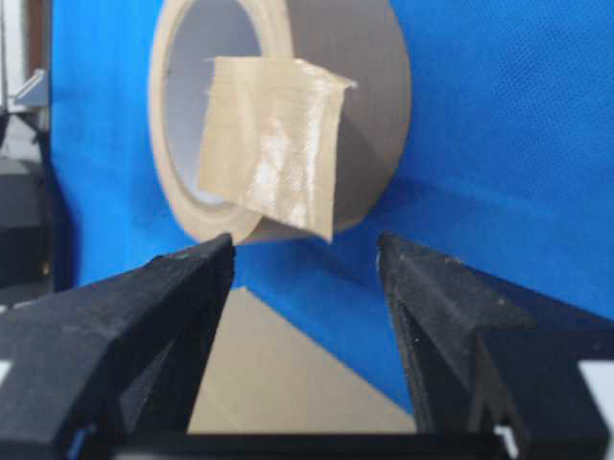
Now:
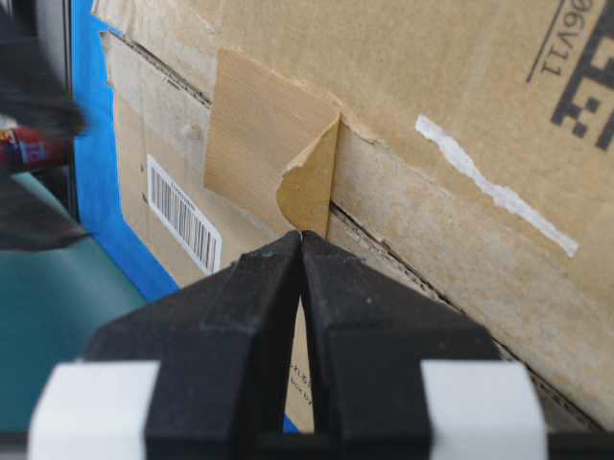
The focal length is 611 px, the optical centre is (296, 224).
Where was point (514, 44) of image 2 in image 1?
out of view
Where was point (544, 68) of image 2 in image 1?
out of view
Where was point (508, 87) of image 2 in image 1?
out of view
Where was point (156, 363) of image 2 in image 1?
on the gripper
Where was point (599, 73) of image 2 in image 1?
out of view
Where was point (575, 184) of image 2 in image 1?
out of view
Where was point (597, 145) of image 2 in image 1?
out of view
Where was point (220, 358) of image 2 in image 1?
on the gripper
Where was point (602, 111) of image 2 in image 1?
out of view
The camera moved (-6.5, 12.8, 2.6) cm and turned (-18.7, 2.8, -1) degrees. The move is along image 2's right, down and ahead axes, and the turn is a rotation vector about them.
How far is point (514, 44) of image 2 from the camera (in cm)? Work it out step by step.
In image 1: out of view, so can't triangulate
Depth by eye ≈ 9.2 cm
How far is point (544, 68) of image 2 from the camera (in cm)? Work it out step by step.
In image 1: out of view, so can't triangulate
Depth by eye ≈ 8.9 cm
